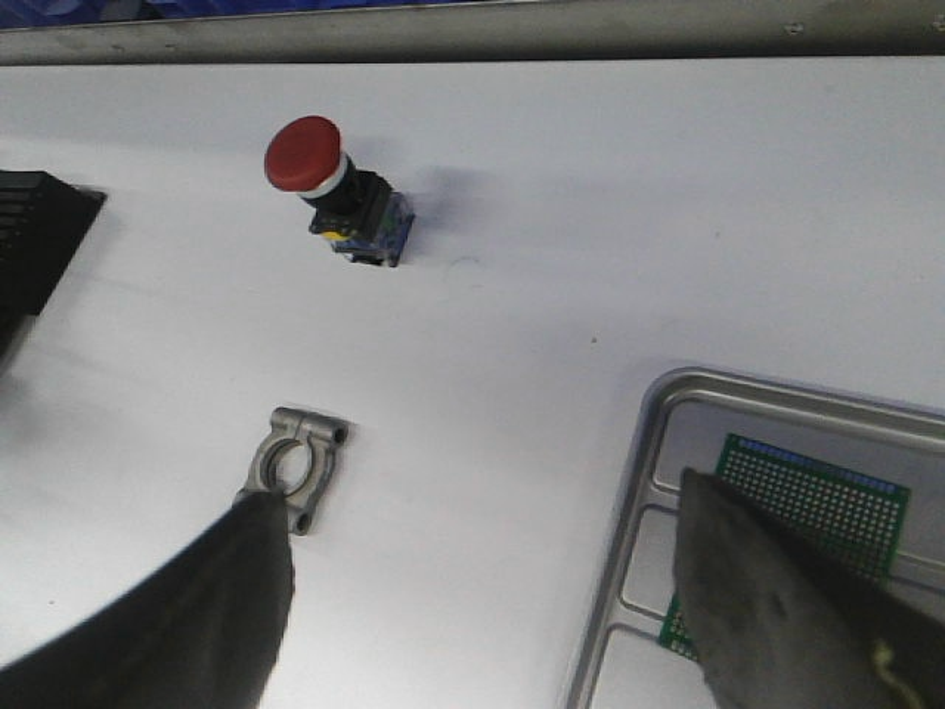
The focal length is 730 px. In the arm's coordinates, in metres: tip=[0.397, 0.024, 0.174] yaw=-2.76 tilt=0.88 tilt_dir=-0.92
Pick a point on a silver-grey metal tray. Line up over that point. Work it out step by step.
Silver-grey metal tray: pixel (894, 443)
Spot straight below the gripper: (634, 635)
Gap right in the picture: about 0.095 m
Gap up in the picture: about 0.058 m
Picture right, in the arm's axes = (cos(yaw), sin(yaw)) = (cos(-2.76), sin(-2.76)) = (-0.928, -0.372)
Picture up, in the arm's axes = (-sin(yaw), cos(yaw)) = (0.372, -0.928)
Move = gap right * picture right + gap up * picture up = 0.095 * (-0.928, -0.372) + 0.058 * (0.372, -0.928) = (-0.067, -0.089) m
Target = tip + move = (0.397, 0.024) + (-0.067, -0.089) = (0.330, -0.065) m
Length of the move = sqrt((-0.067)^2 + (-0.089)^2) = 0.111 m
Lined up to begin with (within 0.02 m)? 0.111 >= 0.02, so no
